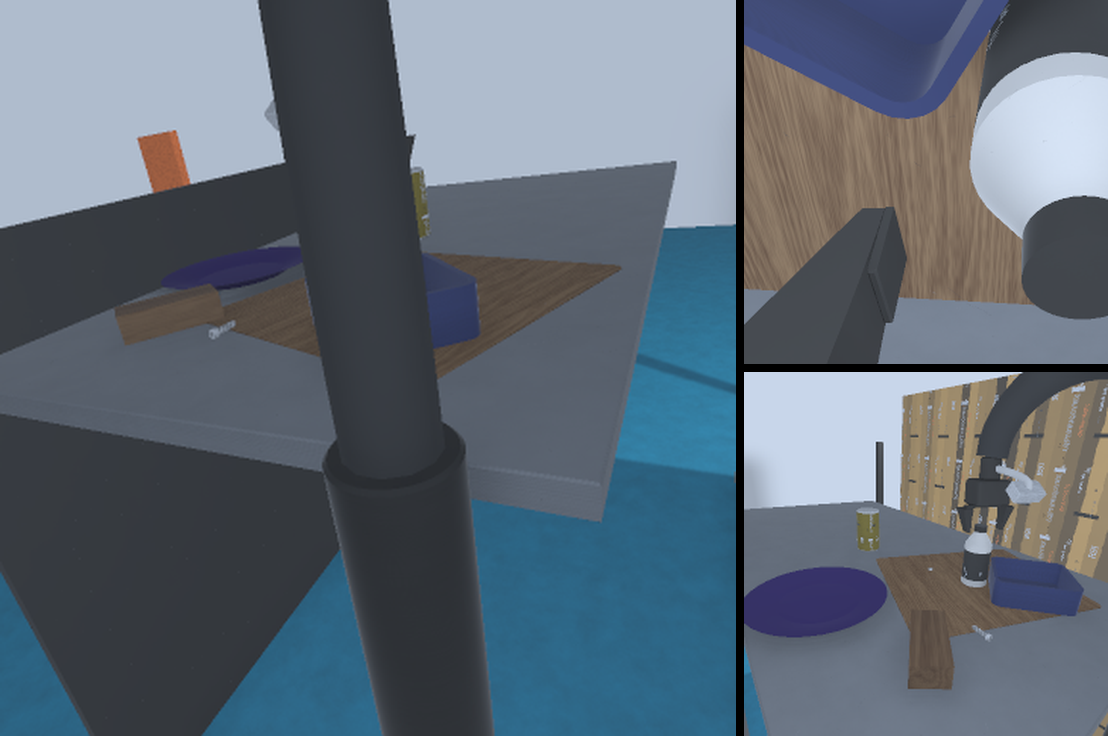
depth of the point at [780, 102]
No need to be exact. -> 11 inches
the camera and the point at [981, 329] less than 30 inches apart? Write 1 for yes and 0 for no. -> 1
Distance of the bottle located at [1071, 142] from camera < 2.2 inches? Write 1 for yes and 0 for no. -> 0
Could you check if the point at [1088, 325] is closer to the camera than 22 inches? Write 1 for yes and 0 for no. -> 1
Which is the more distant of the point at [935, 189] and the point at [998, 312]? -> the point at [998, 312]
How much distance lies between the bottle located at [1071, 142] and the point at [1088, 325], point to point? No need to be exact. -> 11 inches
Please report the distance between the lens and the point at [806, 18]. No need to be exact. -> 8 inches
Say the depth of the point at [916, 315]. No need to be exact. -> 15 inches
